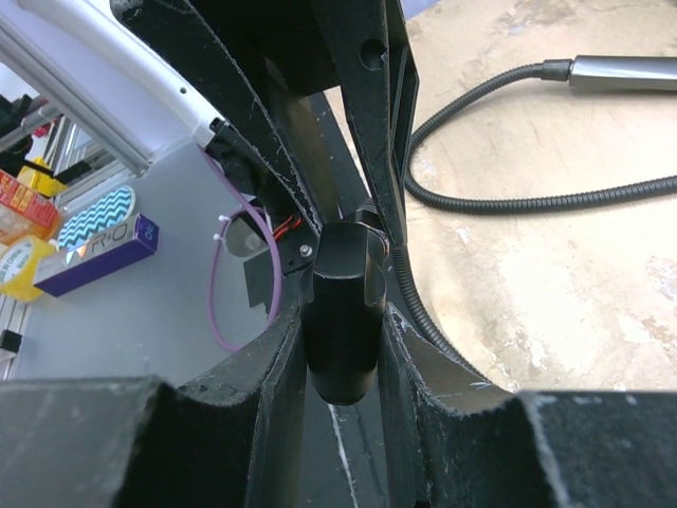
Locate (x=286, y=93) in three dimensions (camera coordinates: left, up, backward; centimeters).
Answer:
(2.4, 6.7, -16.6)

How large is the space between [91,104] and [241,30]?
2.024ft

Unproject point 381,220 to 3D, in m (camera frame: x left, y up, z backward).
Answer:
(-0.014, 0.016, -0.168)

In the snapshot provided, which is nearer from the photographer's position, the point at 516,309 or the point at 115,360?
the point at 516,309

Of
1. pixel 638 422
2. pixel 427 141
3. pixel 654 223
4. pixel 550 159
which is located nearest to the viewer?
pixel 638 422

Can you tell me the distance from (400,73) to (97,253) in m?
0.535

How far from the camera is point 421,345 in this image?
0.100 m

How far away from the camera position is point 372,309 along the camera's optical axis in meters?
0.113

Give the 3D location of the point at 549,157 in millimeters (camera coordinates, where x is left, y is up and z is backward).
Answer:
(-200, 102, -409)

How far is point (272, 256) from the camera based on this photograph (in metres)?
0.469

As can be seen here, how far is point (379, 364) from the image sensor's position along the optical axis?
126 millimetres

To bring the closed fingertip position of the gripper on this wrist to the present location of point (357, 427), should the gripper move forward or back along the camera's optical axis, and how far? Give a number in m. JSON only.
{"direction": "forward", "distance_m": 0.196}

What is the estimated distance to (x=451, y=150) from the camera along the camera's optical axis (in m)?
0.463

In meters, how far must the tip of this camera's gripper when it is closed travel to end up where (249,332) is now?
0.312

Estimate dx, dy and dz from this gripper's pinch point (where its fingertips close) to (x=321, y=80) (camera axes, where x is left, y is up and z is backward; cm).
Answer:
(1.0, 9.7, -3.2)

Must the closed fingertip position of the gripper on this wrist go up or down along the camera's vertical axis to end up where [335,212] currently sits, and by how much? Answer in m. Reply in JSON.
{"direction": "up", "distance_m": 0.039}

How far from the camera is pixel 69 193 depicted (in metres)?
0.784

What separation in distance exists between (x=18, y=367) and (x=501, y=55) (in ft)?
2.501

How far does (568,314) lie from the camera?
1.078 ft

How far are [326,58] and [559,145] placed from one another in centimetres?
32.9

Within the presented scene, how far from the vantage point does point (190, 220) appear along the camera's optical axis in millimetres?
578

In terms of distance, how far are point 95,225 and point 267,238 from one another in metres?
0.324

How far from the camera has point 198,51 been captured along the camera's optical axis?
0.124 m

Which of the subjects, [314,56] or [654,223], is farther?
[654,223]

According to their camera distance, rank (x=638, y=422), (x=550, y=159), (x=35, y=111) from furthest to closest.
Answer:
(x=35, y=111)
(x=550, y=159)
(x=638, y=422)

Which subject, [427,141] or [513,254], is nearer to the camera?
[513,254]

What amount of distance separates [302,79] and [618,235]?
0.994 feet
